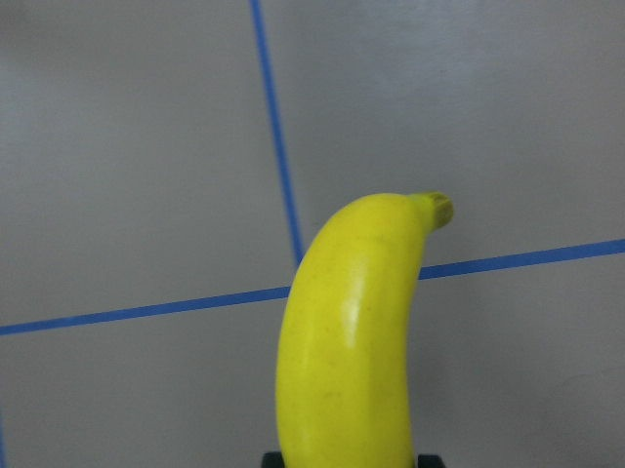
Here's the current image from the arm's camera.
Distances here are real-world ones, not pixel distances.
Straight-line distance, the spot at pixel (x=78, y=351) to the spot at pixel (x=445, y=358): 380 millimetres.
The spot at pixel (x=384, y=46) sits 396 millimetres from the camera.
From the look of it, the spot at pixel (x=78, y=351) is 485 millimetres from the camera.
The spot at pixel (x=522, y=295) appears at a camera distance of 359 millimetres.
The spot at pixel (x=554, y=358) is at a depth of 351 millimetres.
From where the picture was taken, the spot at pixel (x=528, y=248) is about 358 millimetres away.
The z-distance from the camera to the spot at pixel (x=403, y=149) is 389 millimetres.
